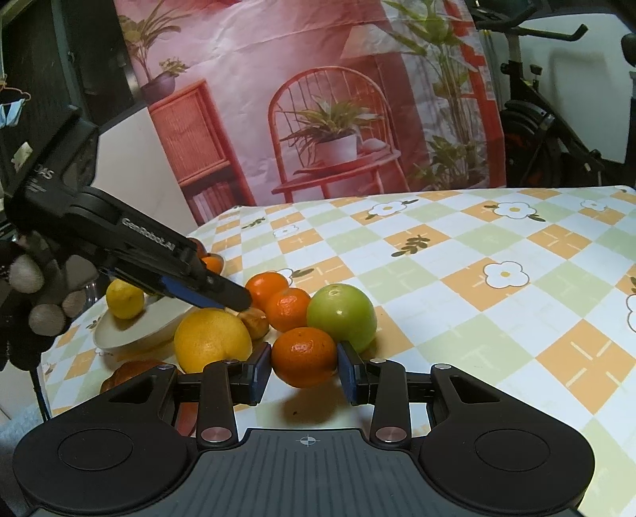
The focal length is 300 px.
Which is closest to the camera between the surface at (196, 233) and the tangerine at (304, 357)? The tangerine at (304, 357) is the nearer one.
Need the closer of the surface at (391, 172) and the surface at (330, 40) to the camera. That would be the surface at (330, 40).
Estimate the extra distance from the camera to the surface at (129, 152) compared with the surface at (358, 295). Just about 868 millimetres.
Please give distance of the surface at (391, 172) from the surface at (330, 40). About 511 millimetres apart.
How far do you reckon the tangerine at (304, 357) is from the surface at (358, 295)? Looks like 64 millimetres.
